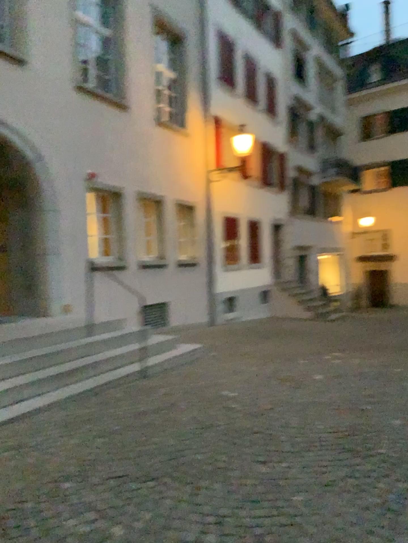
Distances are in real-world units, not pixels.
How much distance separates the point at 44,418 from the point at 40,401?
38 cm

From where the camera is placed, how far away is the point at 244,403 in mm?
4719

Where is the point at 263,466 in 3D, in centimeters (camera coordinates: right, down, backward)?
(43, 144, -324)

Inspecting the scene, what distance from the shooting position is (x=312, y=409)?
14.8 ft

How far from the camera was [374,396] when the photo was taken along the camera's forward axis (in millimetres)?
4914

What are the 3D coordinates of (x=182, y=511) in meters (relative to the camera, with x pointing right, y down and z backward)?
(-0.12, 1.42, -2.62)

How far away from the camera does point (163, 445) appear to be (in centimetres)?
356

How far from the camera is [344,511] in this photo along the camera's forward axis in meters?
2.67

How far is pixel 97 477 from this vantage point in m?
2.99

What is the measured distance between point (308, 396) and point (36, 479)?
9.82ft

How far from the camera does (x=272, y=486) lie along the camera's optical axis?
2.96 m

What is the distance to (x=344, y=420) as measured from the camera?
13.9ft

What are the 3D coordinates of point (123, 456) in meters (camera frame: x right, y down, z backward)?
(-0.59, 1.40, -3.34)

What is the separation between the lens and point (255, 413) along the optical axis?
14.4 feet
